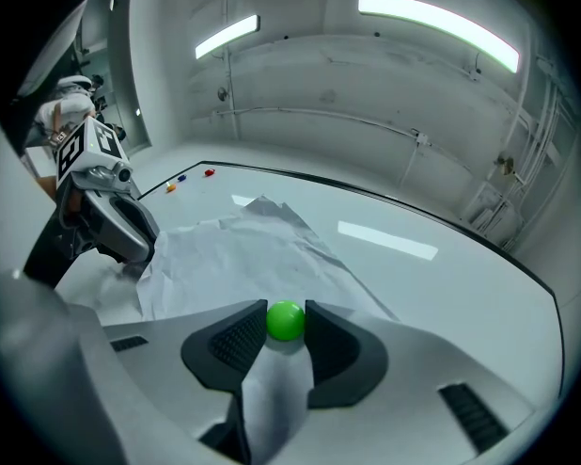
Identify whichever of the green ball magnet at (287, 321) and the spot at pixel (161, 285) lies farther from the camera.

spot at pixel (161, 285)

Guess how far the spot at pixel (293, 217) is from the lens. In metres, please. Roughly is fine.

0.19

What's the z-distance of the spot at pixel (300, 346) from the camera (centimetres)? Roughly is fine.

8

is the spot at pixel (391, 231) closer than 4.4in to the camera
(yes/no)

no

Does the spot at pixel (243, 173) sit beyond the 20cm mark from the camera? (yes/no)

yes

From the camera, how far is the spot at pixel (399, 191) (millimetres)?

1108

